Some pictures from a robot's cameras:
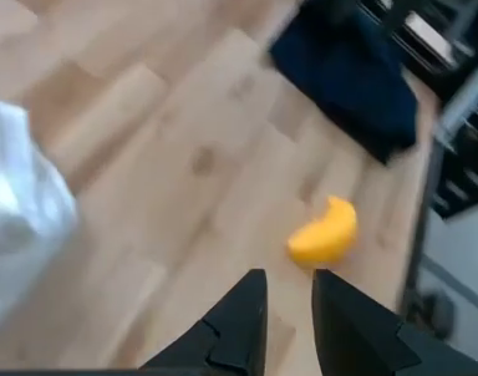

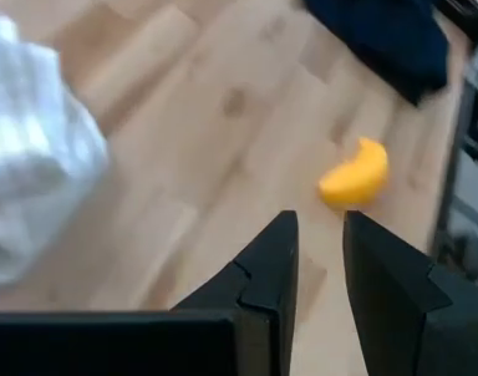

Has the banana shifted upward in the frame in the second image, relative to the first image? yes
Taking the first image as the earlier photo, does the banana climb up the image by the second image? yes
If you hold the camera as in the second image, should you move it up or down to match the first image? up
